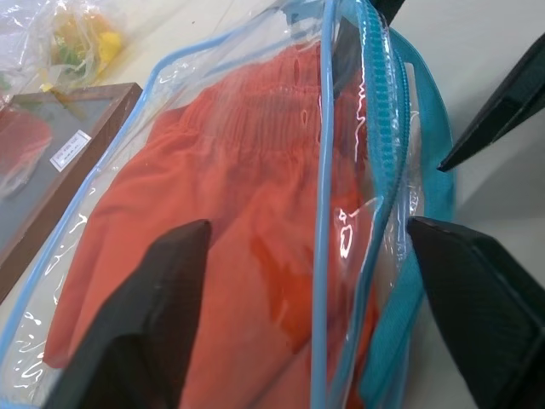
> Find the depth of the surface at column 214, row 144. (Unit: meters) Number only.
0.166
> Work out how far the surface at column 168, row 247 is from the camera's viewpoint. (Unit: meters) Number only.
0.076
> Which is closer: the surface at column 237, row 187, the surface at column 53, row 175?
surface at column 237, row 187
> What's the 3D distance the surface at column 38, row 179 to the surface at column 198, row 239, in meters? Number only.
0.269
